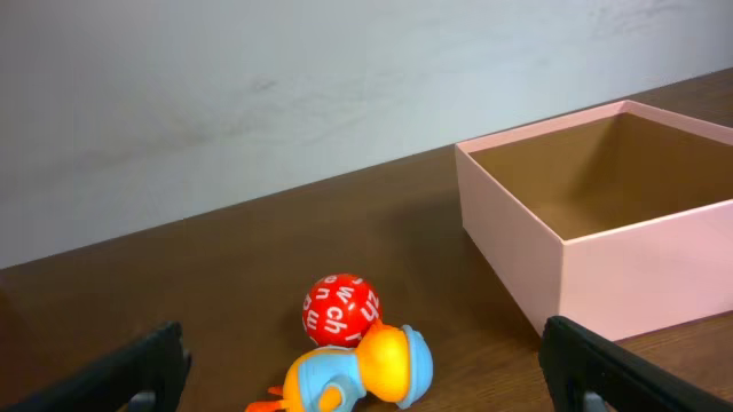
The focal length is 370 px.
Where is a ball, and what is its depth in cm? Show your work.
Pixel: (341, 308)
Endpoints: (302, 310), (380, 310)
Size in the image = 380 − 302 = 78 px
Real size ≈ 6.3 cm
Depth = focal length × real size / size in the image = 370 × 6.3 / 78 = 29.9 cm
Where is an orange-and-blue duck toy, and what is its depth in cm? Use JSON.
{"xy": [385, 367], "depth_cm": 24.5}
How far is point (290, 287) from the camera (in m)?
0.406
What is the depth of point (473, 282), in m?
0.352
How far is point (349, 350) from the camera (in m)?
0.263
